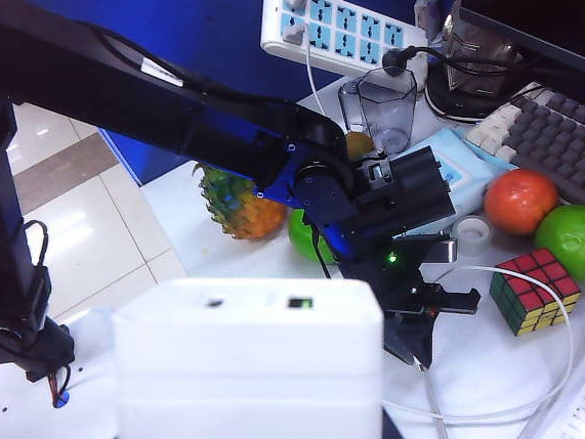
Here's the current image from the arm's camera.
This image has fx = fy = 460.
[request] Is it the case that the spot at (96, 433) is closer to the camera than the spot at (71, 205)?
[reply] yes
[request] I'm checking: the spot at (88, 180) further than 100 inches from the camera?
[reply] no
[request] How far is the spot at (88, 180) from the spot at (70, 175)? In inches, please.
[reply] 4.4 inches
[request] Tell me how far into the scene the spot at (118, 141) sits, measured from the camera. In inches, please.
[reply] 26.8 inches
[request] Distance, the spot at (71, 205) to the spot at (494, 160)? In inches, please.
[reply] 69.1 inches
[request] Based on this photo, what's the distance between the spot at (96, 433) and the spot at (118, 141)? In inches, please.
[reply] 15.2 inches
